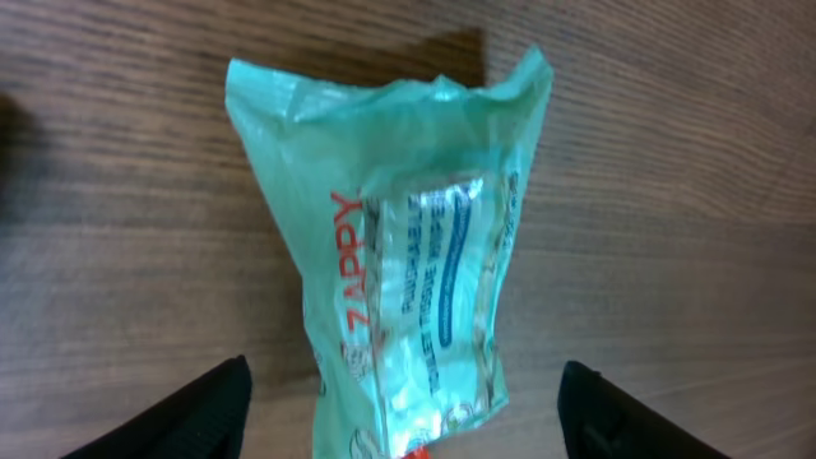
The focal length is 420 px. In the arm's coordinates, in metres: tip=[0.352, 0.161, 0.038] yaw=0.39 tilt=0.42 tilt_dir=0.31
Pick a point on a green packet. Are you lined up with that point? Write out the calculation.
Green packet: pixel (392, 165)
Where the gripper would land: (394, 363)
Error right in the image ≈ 0.006 m
Error up in the image ≈ 0.045 m
Image right, in the arm's axes = (cos(yaw), sin(yaw)) = (cos(0.39), sin(0.39)) = (0.925, 0.380)
Image up, in the arm's axes = (-sin(yaw), cos(yaw)) = (-0.380, 0.925)
Move = error right × image right + error up × image up = 0.006 × (0.925, 0.380) + 0.045 × (-0.380, 0.925) = (-0.012, 0.044) m
Target = tip + move = (0.352, 0.161) + (-0.012, 0.044) = (0.340, 0.205) m
Distance to move = √((-0.012)² + 0.044²) = 0.046 m
Lined up (within 0.02 m)? 0.046 ≥ 0.02, so no
